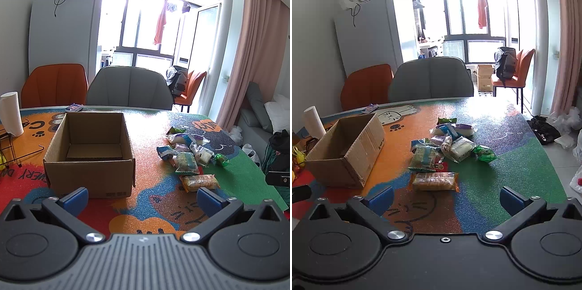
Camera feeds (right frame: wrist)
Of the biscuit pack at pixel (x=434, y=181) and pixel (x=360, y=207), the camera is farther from the biscuit pack at pixel (x=434, y=181).
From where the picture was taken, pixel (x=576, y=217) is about 0.057m away.
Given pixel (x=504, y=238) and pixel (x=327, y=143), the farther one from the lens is pixel (x=327, y=143).
